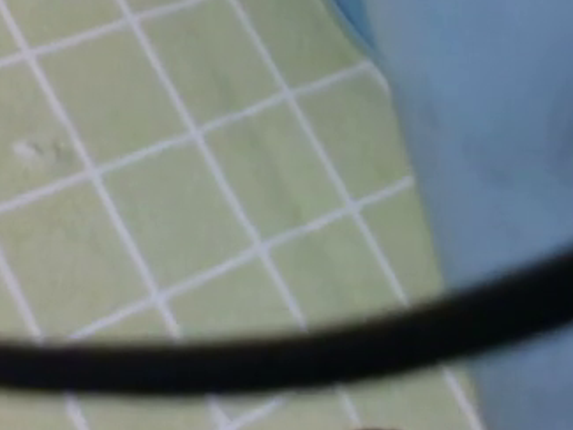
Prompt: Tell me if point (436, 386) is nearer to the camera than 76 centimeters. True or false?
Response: True.

